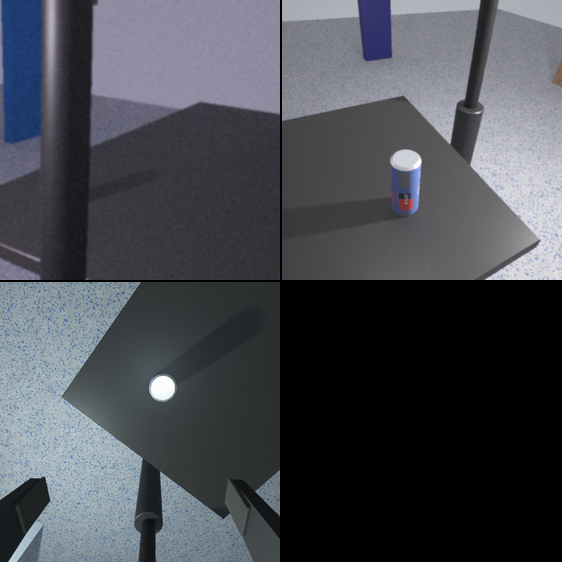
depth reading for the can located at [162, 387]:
35.2 cm
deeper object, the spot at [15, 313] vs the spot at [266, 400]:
the spot at [15, 313]
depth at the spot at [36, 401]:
120.4 cm
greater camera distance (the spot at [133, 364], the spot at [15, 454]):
the spot at [15, 454]
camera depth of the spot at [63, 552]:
152.2 cm
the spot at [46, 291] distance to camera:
103.5 cm
